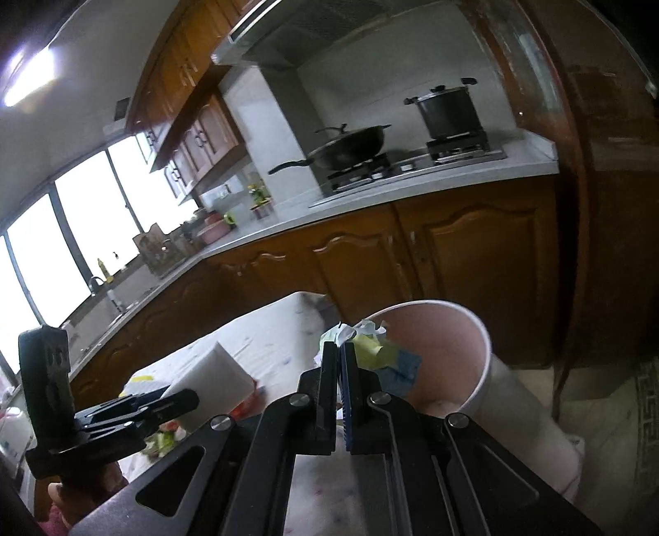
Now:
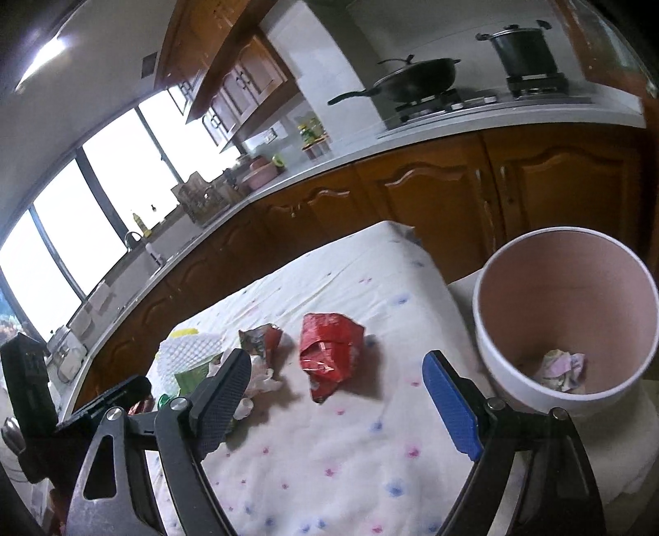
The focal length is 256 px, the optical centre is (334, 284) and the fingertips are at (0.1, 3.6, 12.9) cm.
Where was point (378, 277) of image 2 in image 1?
[277, 343]
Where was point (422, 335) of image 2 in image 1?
[293, 387]
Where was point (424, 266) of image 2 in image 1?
[312, 334]
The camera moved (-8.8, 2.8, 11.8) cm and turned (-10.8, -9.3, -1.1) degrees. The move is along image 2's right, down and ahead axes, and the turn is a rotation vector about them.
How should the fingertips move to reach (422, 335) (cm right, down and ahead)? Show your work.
In image 1: (293, 387)
Lens distortion: too large to triangulate
Depth ≈ 23.2 cm
Right of the camera ≈ 8.5 cm
Down from the camera ≈ 5.0 cm
Offset = (right, down, depth) - fingertips = (8.5, 5.0, 23.2) - (0.1, 3.6, 12.9) = (8.4, 1.4, 10.3) cm
Between the fingers? no
